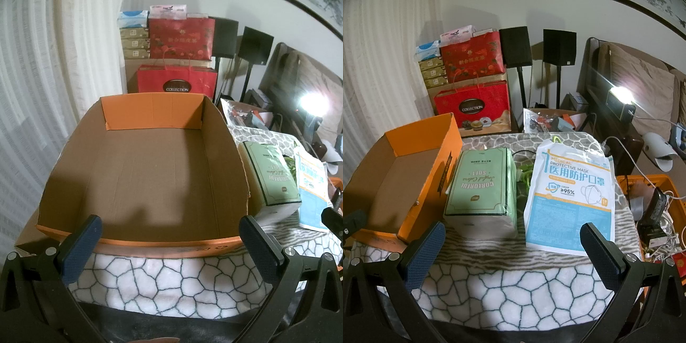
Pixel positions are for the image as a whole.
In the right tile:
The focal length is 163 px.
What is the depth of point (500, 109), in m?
0.681
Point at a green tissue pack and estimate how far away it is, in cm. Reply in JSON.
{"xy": [481, 190], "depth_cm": 20.1}
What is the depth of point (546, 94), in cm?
106.2
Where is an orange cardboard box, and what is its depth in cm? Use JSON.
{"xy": [393, 190], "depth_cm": 31.3}
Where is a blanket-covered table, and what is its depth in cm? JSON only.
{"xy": [517, 285], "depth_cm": 17.9}
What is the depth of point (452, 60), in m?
0.569
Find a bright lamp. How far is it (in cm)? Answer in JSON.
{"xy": [621, 95], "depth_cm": 46.4}
